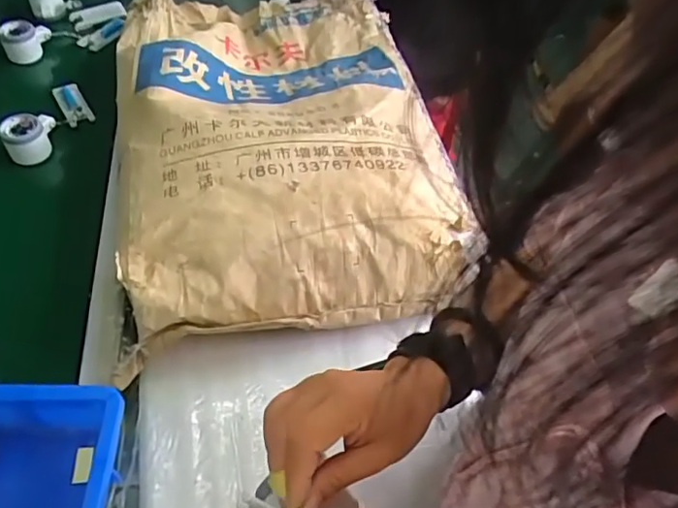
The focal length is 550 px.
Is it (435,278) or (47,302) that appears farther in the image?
(47,302)

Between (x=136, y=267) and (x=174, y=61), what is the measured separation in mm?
363

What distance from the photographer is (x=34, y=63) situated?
974 mm

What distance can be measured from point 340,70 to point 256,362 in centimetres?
54.1

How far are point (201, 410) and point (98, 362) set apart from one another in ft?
0.511

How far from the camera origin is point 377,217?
25.52 inches

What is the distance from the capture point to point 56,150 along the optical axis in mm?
844

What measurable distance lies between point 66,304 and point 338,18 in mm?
721

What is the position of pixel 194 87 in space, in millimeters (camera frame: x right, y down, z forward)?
(-209, -240, 793)

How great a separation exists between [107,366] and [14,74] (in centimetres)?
62.5

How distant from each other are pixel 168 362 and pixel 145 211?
175 mm

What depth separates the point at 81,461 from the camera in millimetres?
546

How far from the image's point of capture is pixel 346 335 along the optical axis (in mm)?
647

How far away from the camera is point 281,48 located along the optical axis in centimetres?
97.7

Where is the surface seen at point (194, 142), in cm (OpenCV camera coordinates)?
(-18.0, -13.9, 68.2)

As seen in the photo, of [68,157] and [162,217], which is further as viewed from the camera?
[68,157]

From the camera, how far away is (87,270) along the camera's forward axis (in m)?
0.959

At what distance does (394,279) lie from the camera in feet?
2.110

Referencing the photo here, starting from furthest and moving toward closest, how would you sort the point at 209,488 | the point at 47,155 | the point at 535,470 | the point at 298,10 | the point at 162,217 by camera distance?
the point at 298,10, the point at 47,155, the point at 162,217, the point at 209,488, the point at 535,470

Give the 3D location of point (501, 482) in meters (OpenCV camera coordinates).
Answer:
(0.098, 0.138, 0.337)

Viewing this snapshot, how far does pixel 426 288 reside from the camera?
2.133 feet

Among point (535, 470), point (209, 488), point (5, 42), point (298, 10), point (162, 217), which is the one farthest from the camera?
point (298, 10)

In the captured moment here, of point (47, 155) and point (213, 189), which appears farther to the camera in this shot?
point (47, 155)
